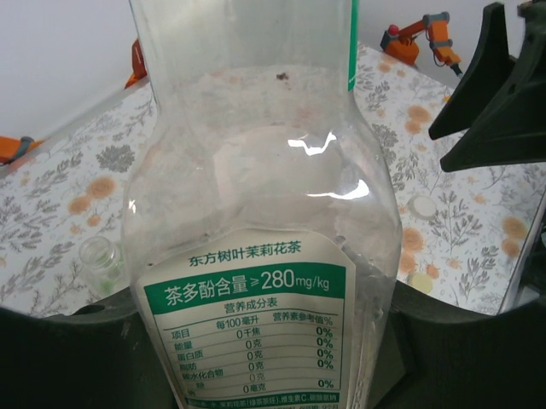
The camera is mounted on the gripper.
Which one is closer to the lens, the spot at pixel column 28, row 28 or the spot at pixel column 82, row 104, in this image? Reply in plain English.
The nearer one is the spot at pixel column 28, row 28.
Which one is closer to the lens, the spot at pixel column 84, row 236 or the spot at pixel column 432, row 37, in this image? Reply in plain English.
The nearer one is the spot at pixel column 84, row 236.
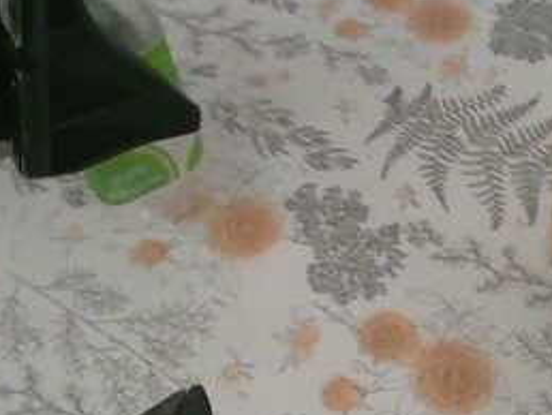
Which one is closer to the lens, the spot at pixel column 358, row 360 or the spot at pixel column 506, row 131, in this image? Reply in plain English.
The nearer one is the spot at pixel column 358, row 360.
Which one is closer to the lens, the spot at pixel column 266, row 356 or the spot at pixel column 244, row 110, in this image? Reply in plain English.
The nearer one is the spot at pixel column 266, row 356.
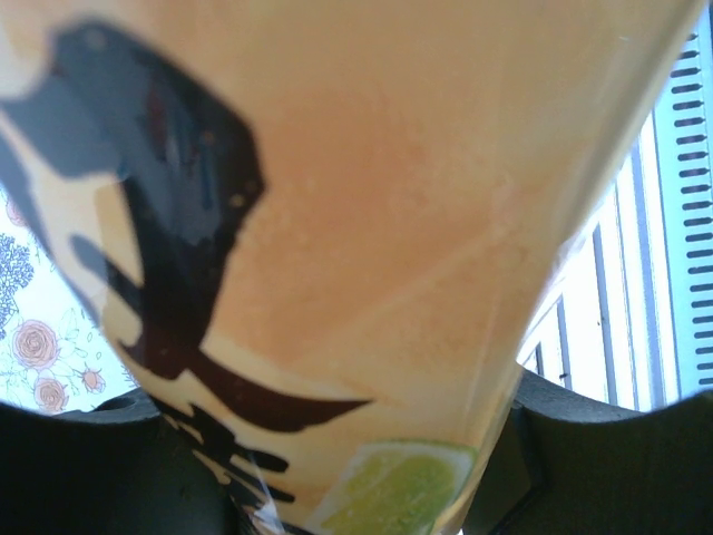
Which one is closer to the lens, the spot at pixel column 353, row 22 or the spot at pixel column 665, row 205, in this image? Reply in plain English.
The nearer one is the spot at pixel column 353, row 22.
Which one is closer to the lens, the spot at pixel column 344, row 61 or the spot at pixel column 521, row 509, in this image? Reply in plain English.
The nearer one is the spot at pixel column 344, row 61.
